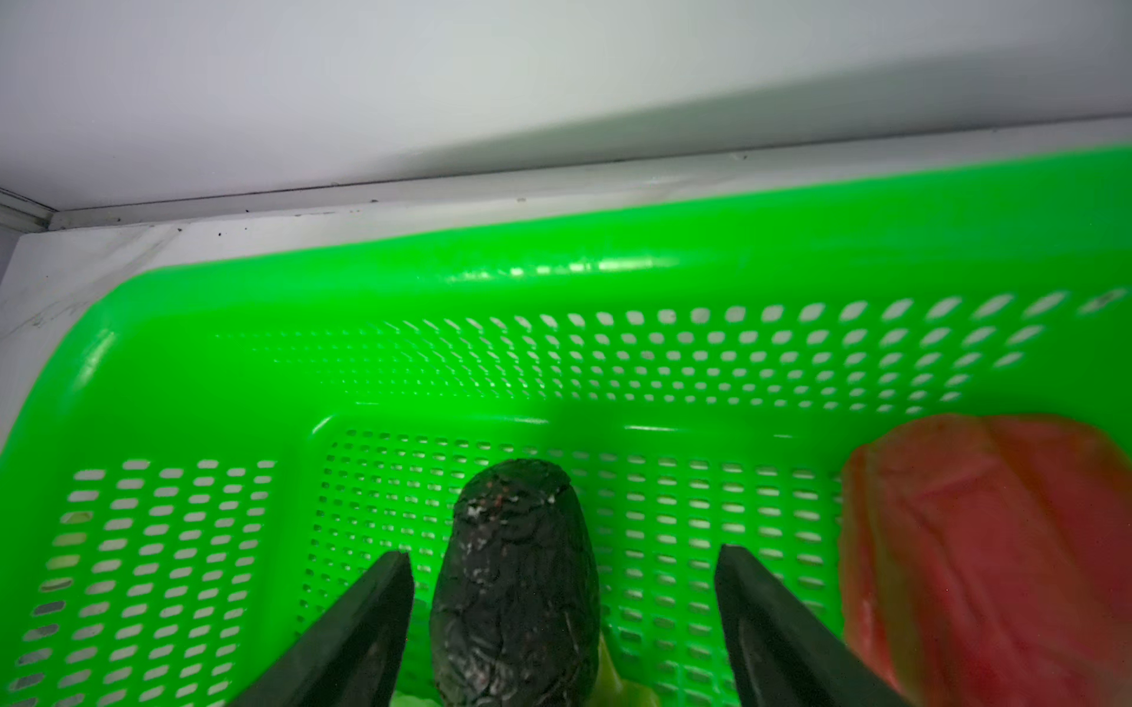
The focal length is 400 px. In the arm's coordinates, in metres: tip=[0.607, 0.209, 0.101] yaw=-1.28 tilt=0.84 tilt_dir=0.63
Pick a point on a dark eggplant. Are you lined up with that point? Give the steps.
Dark eggplant: pixel (516, 607)
Where the gripper would land, going straight down: (592, 546)
Gap right in the image ~ -0.017 m
Gap up in the image ~ -0.013 m
Image right, in the arm's axes = (cos(yaw), sin(yaw)) = (cos(-1.28), sin(-1.28)) = (0.287, -0.958)
Image up, in the arm's axes = (-sin(yaw), cos(yaw)) = (0.958, 0.287)
Move = gap right * image right + gap up * image up = -0.017 * (0.287, -0.958) + (-0.013) * (0.958, 0.287) = (-0.017, 0.013) m
New position = tip + move = (0.607, 0.209) + (-0.017, 0.013) = (0.590, 0.222) m
Length of the move = sqrt((-0.017)**2 + 0.013**2) = 0.021 m
Lined up (within 0.02 m)? 0.021 >= 0.02, so no
